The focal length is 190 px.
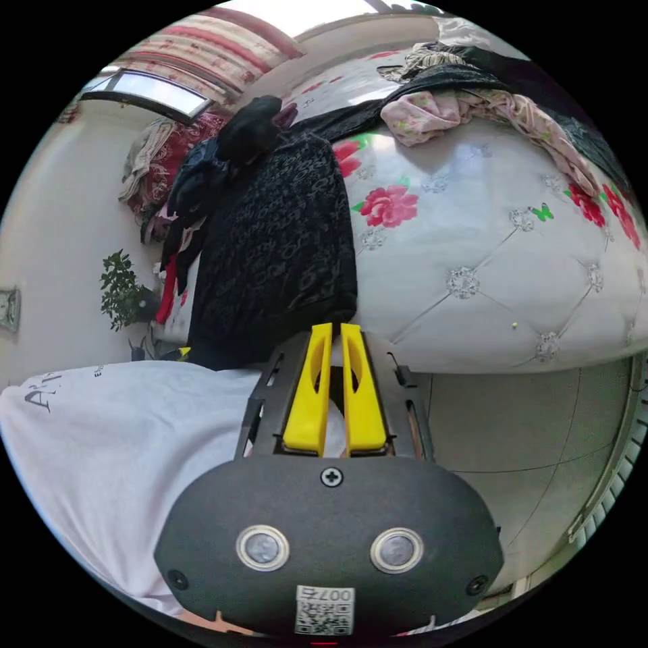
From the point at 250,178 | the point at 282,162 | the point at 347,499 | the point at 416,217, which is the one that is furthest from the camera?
the point at 250,178

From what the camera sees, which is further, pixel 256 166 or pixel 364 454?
pixel 256 166

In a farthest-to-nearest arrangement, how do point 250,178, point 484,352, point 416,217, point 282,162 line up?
point 250,178, point 282,162, point 416,217, point 484,352

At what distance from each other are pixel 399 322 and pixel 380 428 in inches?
5.73

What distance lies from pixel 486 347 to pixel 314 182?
1.138ft

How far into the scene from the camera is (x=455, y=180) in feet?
0.517

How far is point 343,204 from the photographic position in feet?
0.770

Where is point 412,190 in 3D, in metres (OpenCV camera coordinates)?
(0.112, -0.179, 0.189)

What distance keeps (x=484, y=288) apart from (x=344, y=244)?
16.8 cm

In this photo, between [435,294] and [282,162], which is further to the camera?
[282,162]

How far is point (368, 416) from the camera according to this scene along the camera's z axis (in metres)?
0.065

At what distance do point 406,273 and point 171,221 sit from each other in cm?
139.2

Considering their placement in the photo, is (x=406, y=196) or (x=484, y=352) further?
(x=406, y=196)

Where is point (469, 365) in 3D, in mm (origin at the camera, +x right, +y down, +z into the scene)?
(149, 36, 160)

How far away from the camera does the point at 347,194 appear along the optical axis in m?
0.241

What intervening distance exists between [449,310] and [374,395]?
0.140 meters

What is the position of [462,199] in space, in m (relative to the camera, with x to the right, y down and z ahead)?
(0.159, -0.152, 0.154)

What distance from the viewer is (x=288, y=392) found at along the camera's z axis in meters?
0.075

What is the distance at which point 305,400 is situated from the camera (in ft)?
0.239

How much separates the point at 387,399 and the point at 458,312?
141 mm

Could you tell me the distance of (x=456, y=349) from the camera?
16.1 cm

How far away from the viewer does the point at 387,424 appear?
0.062 meters

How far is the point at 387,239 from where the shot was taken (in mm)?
201
